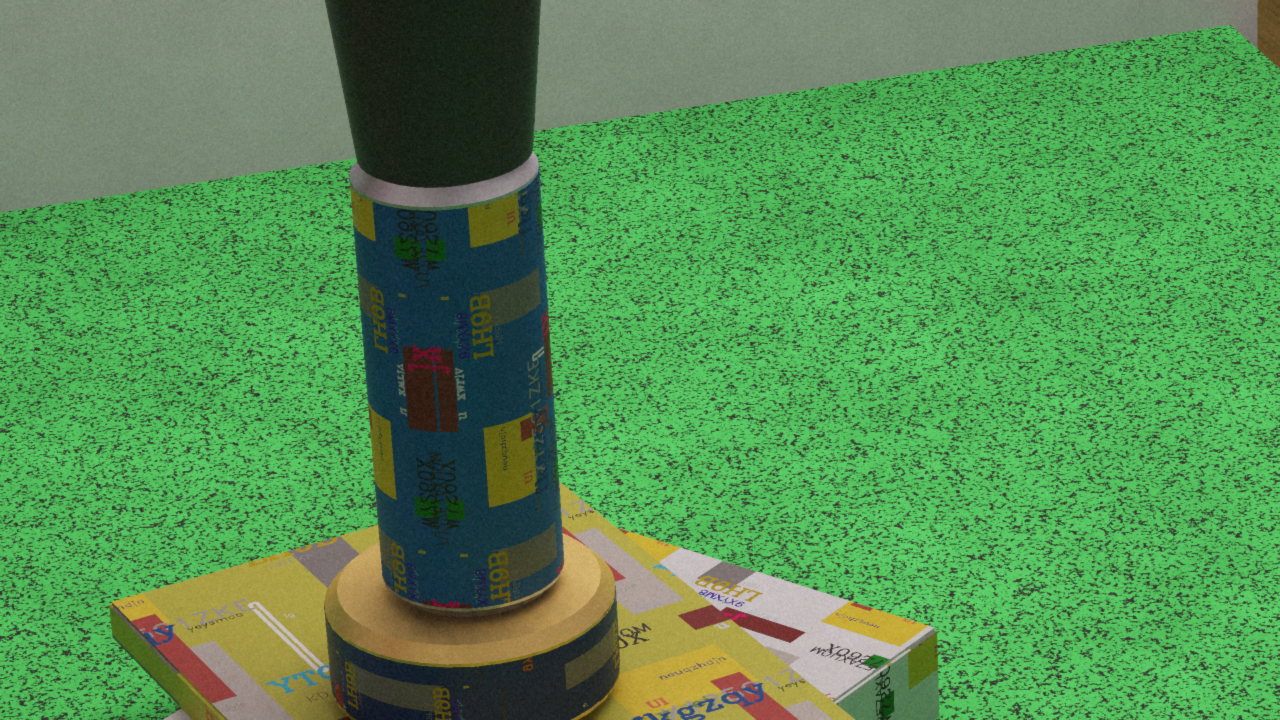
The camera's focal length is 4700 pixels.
(1) Tell me how far into the scene the can seen at (460, 390) sits, measured from the camera. [feet]
Solution: 4.3 feet
(2) What's the distance to the point at (382, 247) from the camera position? [feet]
Solution: 4.3 feet
(3) which one is more distant the point at (217, 690) or the point at (557, 212)
Solution: the point at (557, 212)
(4) How much distance separates the camera from the point at (343, 252)? [feet]
Solution: 5.8 feet
(5) How far does the camera sit from the point at (1069, 167)? [feet]
Solution: 6.0 feet
(6) Which is nearer in depth, the point at (455, 412) or the point at (793, 44)?
Solution: the point at (455, 412)
